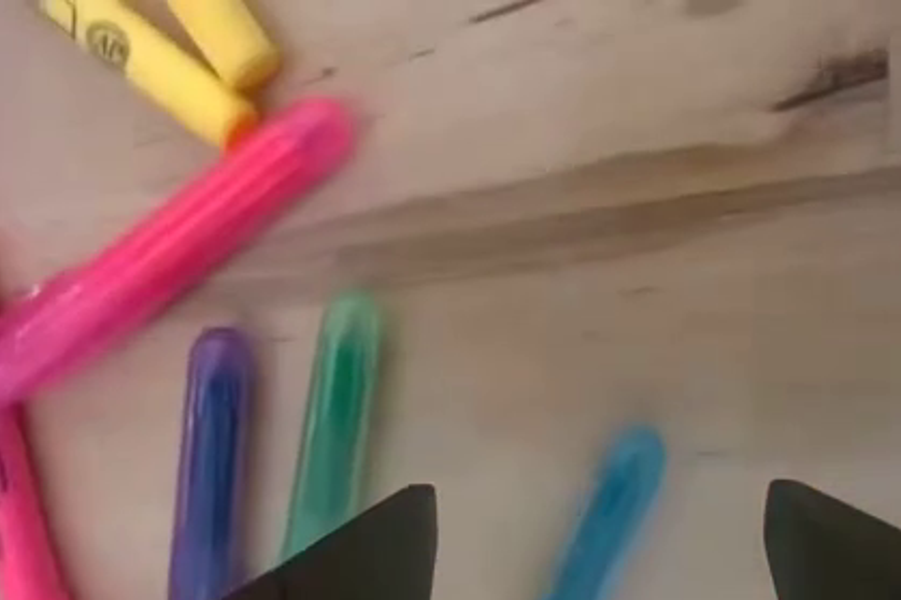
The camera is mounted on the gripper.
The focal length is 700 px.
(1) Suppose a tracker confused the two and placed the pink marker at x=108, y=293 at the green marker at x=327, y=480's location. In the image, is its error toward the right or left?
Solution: Right.
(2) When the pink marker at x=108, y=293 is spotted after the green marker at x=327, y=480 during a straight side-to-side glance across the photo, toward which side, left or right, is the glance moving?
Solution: Left.
